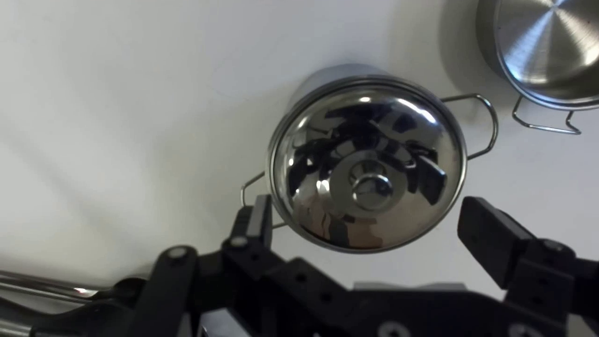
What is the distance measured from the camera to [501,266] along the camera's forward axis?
13.1 centimetres

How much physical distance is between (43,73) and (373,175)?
0.22 metres

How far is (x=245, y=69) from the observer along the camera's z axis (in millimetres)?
220

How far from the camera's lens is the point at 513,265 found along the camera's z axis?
0.409 ft

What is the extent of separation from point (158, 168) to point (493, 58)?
0.22 meters

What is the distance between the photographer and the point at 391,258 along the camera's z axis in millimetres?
273

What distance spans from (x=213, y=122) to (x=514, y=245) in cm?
18.6

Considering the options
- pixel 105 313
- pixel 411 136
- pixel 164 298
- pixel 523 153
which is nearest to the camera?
pixel 164 298

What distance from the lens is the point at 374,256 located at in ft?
0.89

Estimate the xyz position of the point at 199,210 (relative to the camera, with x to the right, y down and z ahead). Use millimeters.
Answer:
(-77, 31, 262)

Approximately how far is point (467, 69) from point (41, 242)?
34.6cm

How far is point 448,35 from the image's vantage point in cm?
21.0

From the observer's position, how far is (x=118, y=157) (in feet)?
0.81

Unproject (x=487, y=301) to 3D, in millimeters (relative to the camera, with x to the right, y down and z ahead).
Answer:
(51, 36, 93)

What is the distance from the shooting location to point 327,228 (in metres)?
0.18

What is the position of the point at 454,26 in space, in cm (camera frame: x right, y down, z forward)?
(9.3, -8.6, 20.7)

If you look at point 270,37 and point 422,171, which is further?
point 270,37

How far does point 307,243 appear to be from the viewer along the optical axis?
269mm

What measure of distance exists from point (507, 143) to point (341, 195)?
13.7 cm

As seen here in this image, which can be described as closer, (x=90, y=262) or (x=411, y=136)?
(x=411, y=136)

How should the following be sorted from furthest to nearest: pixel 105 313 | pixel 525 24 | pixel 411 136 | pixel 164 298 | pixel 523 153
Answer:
1. pixel 105 313
2. pixel 523 153
3. pixel 525 24
4. pixel 411 136
5. pixel 164 298

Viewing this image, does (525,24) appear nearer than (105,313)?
Yes

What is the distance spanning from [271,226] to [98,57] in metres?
0.17
